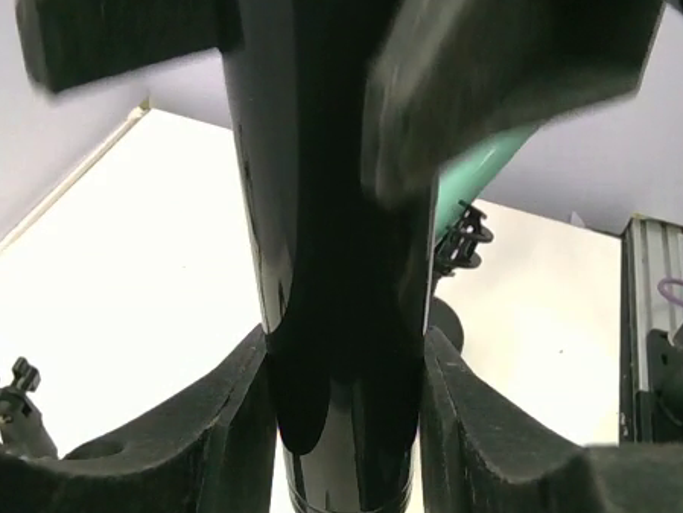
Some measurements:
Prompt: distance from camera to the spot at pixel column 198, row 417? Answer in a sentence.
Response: From the look of it, the spot at pixel column 198, row 417 is 3.5 in from the camera.

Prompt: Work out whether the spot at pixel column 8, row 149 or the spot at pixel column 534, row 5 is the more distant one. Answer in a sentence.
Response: Comparing the spot at pixel column 534, row 5 and the spot at pixel column 8, row 149, the more distant object is the spot at pixel column 8, row 149.

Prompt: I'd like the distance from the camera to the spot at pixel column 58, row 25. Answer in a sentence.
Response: Along the camera's viewing axis, the spot at pixel column 58, row 25 is 3.3 in out.

